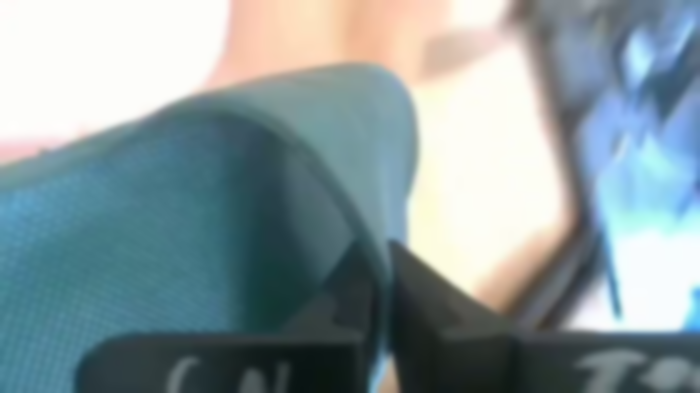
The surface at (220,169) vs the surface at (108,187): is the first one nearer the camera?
no
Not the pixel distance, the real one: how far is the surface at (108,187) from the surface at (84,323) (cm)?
~3.7 cm
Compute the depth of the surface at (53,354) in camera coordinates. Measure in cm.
~9.0 cm
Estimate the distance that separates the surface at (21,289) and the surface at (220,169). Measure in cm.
~5.8 cm
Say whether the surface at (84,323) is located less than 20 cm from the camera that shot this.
yes
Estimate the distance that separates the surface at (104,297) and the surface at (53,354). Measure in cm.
~1.7 cm
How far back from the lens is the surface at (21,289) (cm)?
~8.5 cm
